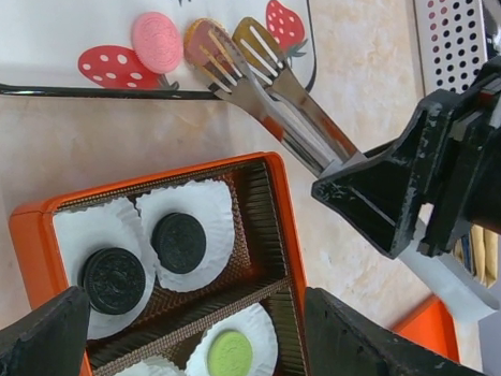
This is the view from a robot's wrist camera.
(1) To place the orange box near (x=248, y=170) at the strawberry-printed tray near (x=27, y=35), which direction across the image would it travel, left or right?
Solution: left
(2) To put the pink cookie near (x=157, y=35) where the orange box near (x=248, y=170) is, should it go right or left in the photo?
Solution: right
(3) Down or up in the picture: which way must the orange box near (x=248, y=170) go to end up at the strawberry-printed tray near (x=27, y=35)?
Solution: up
